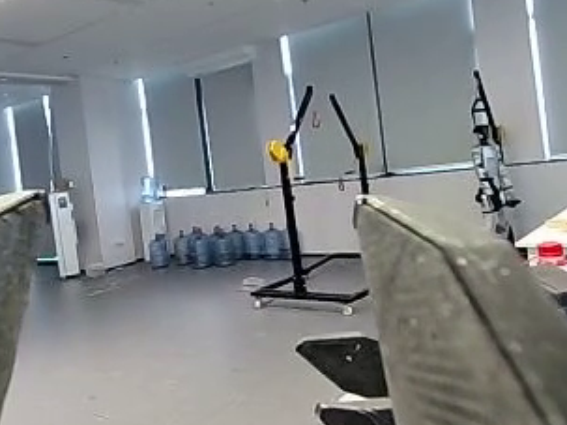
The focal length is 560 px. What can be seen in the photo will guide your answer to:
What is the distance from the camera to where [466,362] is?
0.202 ft

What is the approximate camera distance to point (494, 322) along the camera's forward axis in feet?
0.19

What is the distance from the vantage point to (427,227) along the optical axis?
0.08 metres

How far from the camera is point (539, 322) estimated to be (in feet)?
0.19

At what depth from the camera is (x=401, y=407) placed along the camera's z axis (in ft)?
0.26
